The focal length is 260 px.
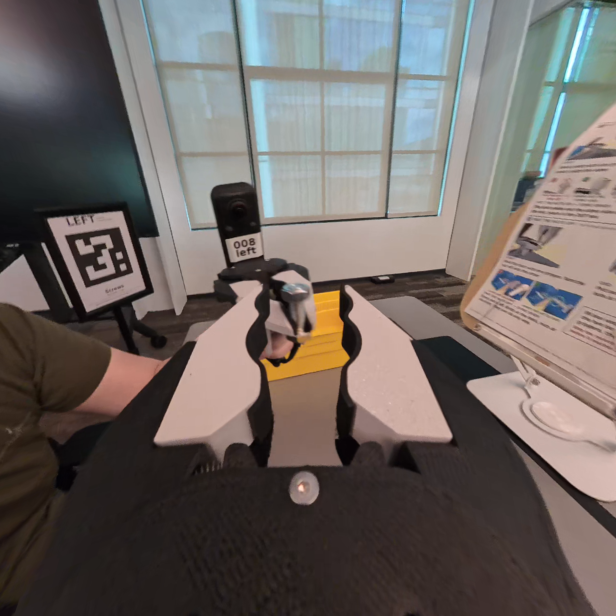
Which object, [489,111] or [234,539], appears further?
[489,111]

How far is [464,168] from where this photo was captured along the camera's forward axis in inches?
120.22

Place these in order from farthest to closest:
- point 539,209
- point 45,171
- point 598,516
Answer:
point 45,171
point 539,209
point 598,516

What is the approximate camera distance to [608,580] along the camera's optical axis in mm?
259

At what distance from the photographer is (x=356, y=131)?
2746 millimetres

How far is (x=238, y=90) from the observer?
7.893 feet

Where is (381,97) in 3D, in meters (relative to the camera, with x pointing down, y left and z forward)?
(-2.181, -0.766, 2.676)

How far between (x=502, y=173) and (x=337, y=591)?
3.874 meters

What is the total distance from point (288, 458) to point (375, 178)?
3203 millimetres

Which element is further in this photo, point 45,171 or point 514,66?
point 514,66

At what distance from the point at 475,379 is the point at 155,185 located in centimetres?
285.7

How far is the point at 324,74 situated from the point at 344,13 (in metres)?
0.485

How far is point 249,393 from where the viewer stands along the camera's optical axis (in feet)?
0.240

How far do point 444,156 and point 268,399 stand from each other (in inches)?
150.10

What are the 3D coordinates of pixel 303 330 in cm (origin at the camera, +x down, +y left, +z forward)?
(1.5, 0.3, 17.5)

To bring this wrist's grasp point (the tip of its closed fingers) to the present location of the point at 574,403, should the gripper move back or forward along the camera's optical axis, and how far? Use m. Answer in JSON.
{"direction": "forward", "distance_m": 0.304}

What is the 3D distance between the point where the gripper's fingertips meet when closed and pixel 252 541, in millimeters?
122

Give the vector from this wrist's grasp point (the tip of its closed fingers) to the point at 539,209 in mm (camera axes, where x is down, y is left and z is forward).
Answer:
(-139, -361, 248)

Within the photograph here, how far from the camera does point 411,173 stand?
3.028 meters

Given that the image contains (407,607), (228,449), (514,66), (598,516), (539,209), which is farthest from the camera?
(514,66)

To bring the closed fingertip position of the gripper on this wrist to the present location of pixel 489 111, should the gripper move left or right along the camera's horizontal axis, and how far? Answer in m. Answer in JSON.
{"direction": "right", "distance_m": 1.877}

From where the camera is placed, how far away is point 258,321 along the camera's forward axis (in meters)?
0.102

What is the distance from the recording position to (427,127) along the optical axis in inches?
113.00

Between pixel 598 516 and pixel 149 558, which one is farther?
pixel 598 516

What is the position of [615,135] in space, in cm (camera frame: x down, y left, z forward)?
(-23.2, -41.4, 34.7)

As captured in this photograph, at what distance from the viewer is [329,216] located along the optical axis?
3026 mm

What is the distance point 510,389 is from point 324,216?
281.2cm
